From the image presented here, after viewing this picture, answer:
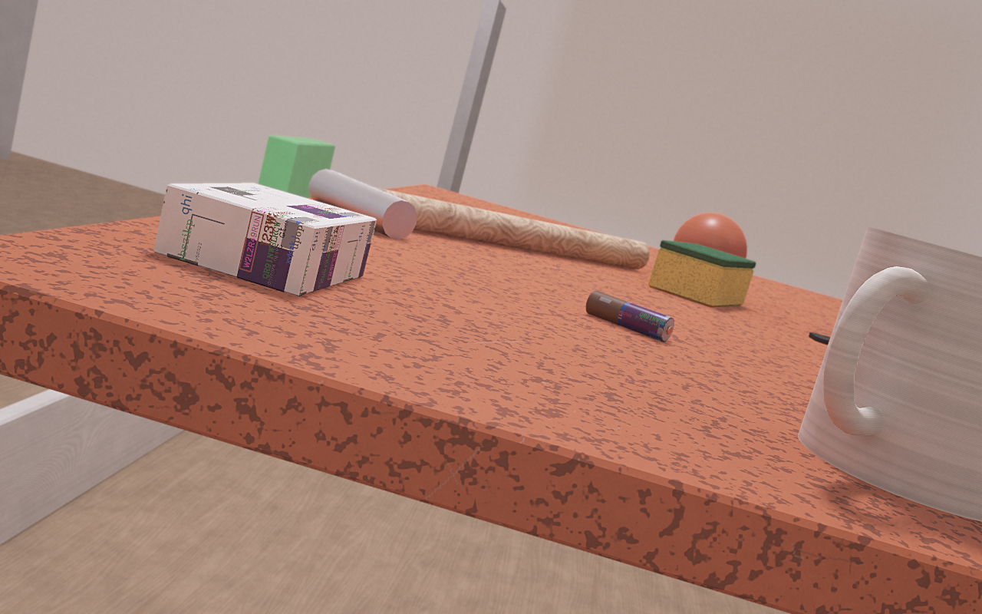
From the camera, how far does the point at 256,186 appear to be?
0.494 m

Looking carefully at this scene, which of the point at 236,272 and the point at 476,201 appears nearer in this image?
the point at 236,272

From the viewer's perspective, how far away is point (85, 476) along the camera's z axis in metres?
1.715

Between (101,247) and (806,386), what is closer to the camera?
(101,247)

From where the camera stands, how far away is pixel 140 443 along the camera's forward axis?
1916mm

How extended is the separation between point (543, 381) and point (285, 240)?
123mm

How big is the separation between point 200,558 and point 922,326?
1465 mm

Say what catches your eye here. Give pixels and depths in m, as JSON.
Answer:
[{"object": "sponge", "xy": [701, 274], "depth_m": 0.767}, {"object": "box", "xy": [264, 236], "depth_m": 0.415}]

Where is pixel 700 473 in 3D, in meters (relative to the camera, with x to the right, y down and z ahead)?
(0.067, 0.053, 0.318)

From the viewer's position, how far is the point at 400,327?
0.411 m

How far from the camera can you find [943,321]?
0.349 m

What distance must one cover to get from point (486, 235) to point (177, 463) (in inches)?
54.45

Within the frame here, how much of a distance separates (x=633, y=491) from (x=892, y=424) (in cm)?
11.5

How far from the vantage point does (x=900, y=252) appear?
363 millimetres

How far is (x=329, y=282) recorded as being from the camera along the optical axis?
450 mm

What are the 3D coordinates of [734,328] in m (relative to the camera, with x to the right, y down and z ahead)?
(0.166, 0.015, 0.682)

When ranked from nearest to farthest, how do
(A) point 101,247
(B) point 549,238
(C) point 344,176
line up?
(A) point 101,247 → (C) point 344,176 → (B) point 549,238

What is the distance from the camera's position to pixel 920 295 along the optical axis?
13.79 inches
